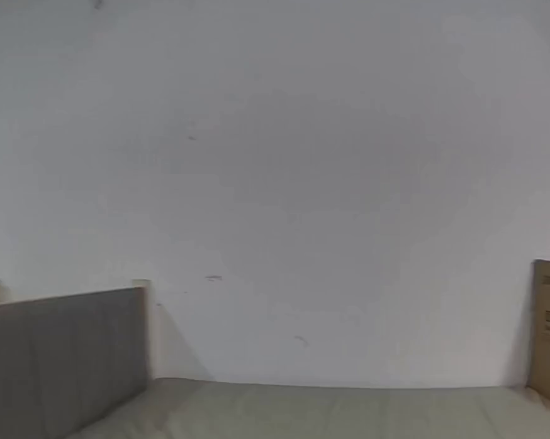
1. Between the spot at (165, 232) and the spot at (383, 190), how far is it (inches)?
32 inches
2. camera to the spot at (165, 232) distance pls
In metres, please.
1.33 metres
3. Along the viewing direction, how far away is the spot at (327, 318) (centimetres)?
122 centimetres
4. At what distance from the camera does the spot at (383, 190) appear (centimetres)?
127 centimetres
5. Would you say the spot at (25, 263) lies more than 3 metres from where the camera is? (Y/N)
N
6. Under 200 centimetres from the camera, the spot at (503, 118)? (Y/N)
Y
